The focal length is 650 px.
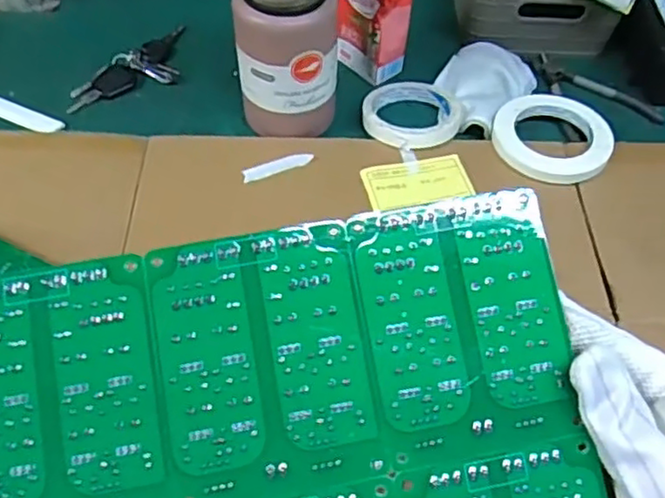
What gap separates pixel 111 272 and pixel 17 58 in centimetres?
58.1

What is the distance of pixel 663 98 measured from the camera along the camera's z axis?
66.9cm

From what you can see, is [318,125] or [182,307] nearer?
[182,307]

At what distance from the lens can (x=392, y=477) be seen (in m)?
0.216

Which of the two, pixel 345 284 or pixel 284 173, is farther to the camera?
pixel 284 173

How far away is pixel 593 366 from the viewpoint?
21.3cm

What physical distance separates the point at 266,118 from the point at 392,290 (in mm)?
432

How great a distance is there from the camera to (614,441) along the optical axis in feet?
0.688

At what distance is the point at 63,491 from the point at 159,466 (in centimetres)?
3.0

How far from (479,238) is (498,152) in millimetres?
398

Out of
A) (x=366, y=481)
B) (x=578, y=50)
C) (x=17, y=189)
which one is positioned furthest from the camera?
(x=578, y=50)

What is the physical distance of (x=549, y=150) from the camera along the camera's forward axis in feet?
2.020

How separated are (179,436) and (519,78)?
55.9 centimetres

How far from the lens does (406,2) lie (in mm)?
627

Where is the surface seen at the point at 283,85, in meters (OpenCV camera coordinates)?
(-0.042, -0.143, 0.575)

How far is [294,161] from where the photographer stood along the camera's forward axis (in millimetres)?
598

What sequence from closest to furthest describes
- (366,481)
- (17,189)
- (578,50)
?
(366,481), (17,189), (578,50)

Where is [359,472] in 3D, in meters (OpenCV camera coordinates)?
(0.009, 0.074, 0.217)

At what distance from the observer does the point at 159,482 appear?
215 millimetres

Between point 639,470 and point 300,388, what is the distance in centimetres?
11.4

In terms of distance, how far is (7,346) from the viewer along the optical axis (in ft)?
0.730

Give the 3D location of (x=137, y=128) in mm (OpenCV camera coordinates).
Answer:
(-191, -119, 655)

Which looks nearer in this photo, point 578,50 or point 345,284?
point 345,284
